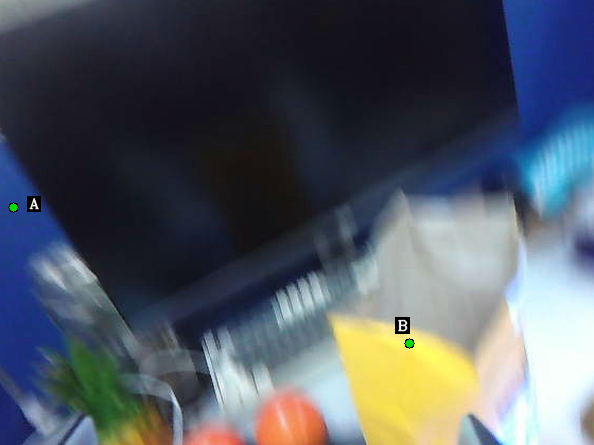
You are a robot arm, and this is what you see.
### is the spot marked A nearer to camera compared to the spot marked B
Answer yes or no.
No

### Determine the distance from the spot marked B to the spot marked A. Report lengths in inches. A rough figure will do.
Estimated: 23 inches.

